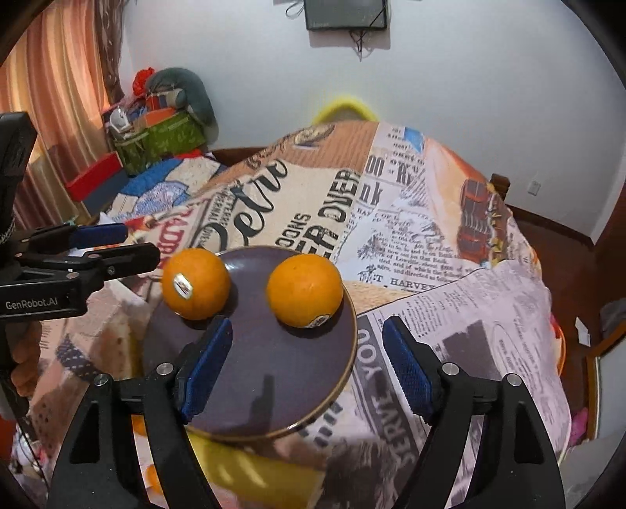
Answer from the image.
Farther one, the dark plate near (273, 371) or the cloth-covered bench near (449, 274)?
The cloth-covered bench
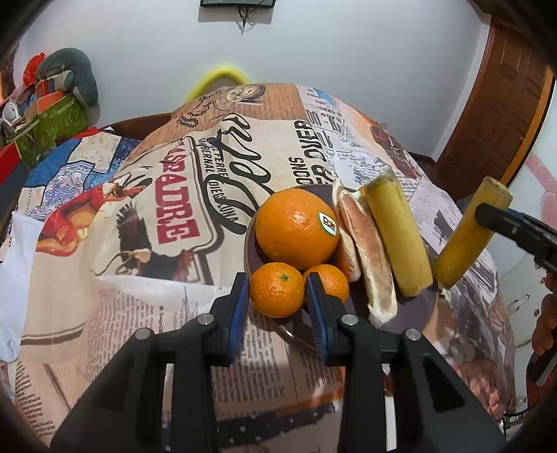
Farther one, the newspaper-print cloth near (167, 216) or pixel (375, 379)?
The newspaper-print cloth near (167, 216)
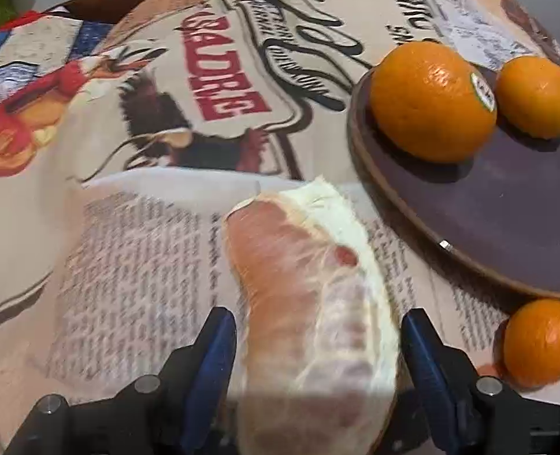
Farther one, the newspaper-print tablecloth near (118, 258) or pixel (76, 174)?
Pixel (76, 174)
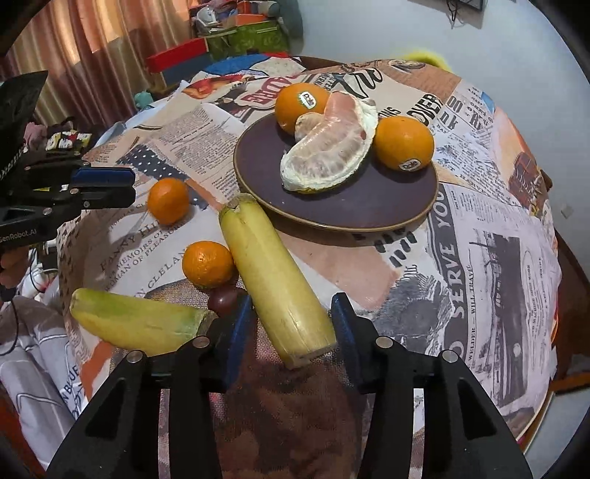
Farther one, the dark round fruit near (225, 300) or the peeled pomelo segment near (328, 147)?
The peeled pomelo segment
